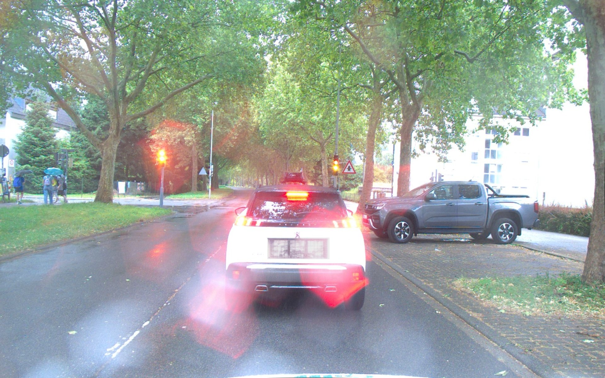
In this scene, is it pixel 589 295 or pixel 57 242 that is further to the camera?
pixel 57 242

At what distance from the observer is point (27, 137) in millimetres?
48192

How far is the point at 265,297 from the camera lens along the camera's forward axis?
584cm

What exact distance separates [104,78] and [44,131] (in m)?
23.9

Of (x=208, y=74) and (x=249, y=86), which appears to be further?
(x=208, y=74)

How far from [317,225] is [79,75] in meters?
29.8

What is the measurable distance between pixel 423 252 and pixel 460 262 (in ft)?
5.62

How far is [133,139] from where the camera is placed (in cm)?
6403

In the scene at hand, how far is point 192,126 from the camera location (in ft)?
178

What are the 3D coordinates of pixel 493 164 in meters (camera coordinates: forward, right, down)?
(57.55, 21.05, -2.34)

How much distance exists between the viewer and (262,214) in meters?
6.06

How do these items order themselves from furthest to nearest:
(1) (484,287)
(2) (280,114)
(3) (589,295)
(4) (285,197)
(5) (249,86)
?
(2) (280,114), (5) (249,86), (1) (484,287), (3) (589,295), (4) (285,197)

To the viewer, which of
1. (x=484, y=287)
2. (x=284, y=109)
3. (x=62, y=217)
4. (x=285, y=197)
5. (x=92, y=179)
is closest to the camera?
(x=285, y=197)

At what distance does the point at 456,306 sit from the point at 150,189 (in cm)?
5708

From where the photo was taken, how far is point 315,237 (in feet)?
19.6

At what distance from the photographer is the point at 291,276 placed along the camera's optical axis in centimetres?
585

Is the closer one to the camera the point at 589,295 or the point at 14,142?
the point at 589,295

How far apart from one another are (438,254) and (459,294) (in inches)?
199

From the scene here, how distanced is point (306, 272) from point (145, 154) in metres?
62.8

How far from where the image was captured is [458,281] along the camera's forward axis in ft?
27.5

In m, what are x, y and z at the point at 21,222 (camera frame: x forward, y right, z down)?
(14.97, -8.41, 1.03)

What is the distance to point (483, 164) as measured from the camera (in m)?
55.0

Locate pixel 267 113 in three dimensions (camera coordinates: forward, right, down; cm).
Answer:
(4975, -391, -674)
